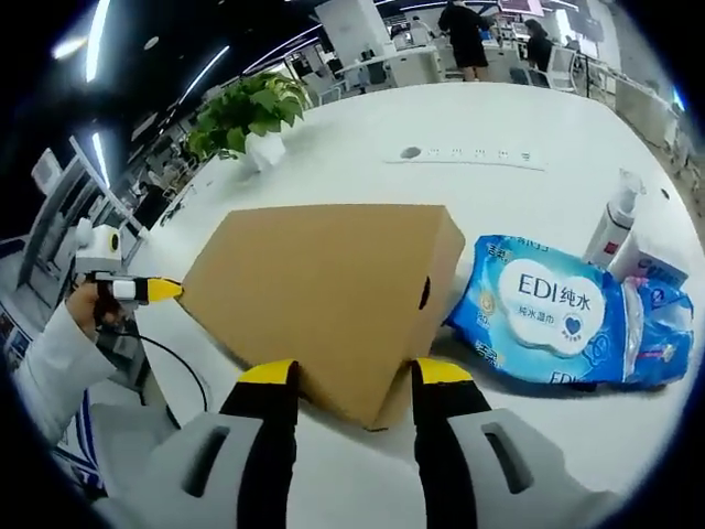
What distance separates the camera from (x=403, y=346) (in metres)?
0.104

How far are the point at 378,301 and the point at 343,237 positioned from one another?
58 millimetres

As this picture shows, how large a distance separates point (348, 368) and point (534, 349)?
136 mm

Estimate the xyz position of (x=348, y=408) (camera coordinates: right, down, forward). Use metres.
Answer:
(-0.003, 0.072, 0.096)

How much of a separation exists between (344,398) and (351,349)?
0.026 metres

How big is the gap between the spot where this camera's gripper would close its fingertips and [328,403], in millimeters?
40

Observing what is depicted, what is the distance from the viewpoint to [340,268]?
0.147 m

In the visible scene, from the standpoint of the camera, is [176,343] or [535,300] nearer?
[535,300]

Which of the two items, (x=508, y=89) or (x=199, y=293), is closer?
(x=199, y=293)

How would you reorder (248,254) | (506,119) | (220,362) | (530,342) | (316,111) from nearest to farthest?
(530,342), (248,254), (220,362), (506,119), (316,111)

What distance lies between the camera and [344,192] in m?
0.385

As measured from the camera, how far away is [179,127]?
4239 millimetres

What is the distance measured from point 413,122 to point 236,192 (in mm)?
539

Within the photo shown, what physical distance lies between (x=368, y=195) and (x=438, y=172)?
11.8 cm

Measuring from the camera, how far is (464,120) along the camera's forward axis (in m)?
0.407

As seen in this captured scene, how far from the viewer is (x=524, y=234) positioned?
0.212 m

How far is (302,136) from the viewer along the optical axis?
2.344 feet

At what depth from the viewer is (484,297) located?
0.157 m

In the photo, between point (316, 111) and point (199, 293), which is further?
point (316, 111)

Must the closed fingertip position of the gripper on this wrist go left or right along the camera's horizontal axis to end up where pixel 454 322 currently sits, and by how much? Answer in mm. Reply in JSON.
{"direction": "right", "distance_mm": 60}

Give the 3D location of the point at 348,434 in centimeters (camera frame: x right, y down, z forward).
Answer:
(-0.5, 15.6, 16.5)

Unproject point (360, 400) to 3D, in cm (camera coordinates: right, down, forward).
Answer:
(0.3, 6.7, 9.6)

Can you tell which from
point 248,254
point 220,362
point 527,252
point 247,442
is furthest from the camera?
point 220,362

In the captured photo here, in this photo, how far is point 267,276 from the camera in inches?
6.77

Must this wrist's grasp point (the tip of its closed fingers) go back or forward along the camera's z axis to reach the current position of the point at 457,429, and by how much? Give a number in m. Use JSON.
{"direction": "back", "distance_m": 0.077}

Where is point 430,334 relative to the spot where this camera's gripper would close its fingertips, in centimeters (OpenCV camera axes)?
(3.4, -1.1, 0.1)

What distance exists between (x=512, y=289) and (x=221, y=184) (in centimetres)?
94.8
